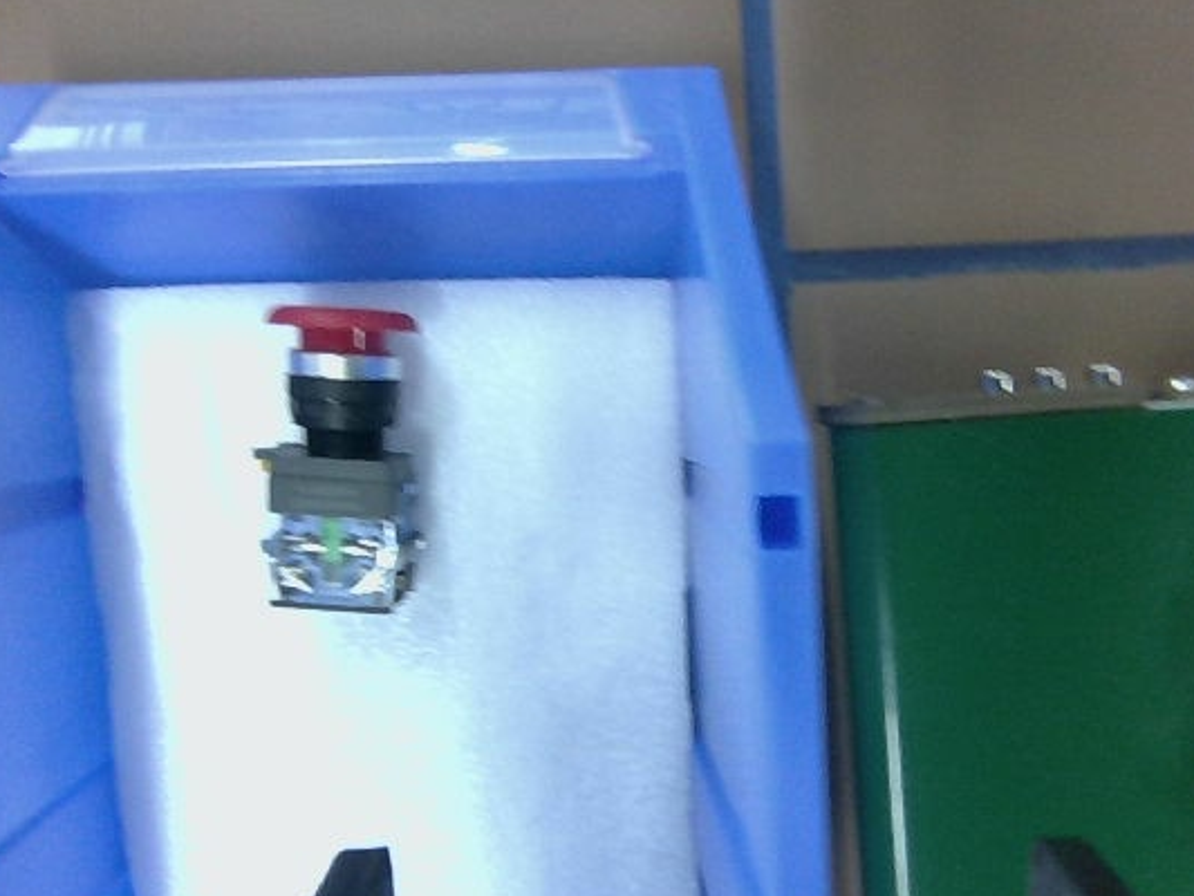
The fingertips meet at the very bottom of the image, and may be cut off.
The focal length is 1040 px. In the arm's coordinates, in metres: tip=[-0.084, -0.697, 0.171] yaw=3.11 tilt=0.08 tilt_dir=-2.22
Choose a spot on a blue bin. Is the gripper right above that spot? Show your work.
Blue bin: at (36, 200)
Where the gripper would land: (646, 669)
Offset right in the picture ≈ -0.150 m
Offset up in the picture ≈ 0.129 m
Picture right, in the arm's axes = (cos(yaw), sin(yaw)) = (cos(3.11), sin(3.11)) = (-1.000, 0.032)
Picture up, in the arm's axes = (-sin(yaw), cos(yaw)) = (-0.032, -1.000)
Move = offset right × picture right + offset up × picture up = -0.150 × (-1.000, 0.032) + 0.129 × (-0.032, -1.000) = (0.146, -0.134) m
Target = tip + move = (-0.084, -0.697) + (0.146, -0.134) = (0.062, -0.831) m
Distance to move = √(0.146² + (-0.134)²) = 0.198 m
Lined up (within 0.02 m)? 0.198 ≥ 0.02, so no
